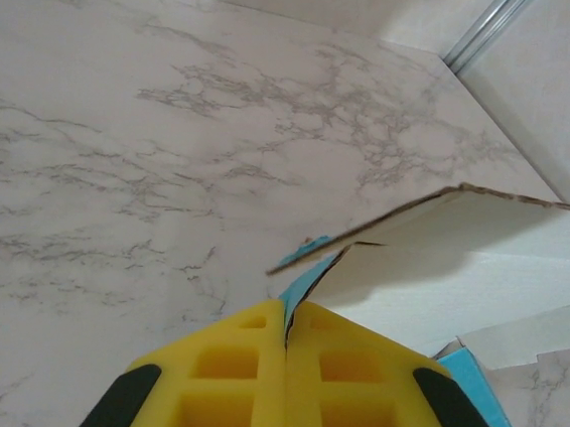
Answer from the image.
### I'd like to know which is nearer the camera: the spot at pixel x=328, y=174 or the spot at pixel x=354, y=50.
spot at pixel x=328, y=174

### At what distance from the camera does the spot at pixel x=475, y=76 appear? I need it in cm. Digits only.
69.4

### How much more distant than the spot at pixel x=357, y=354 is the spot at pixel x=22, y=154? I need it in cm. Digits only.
15.4

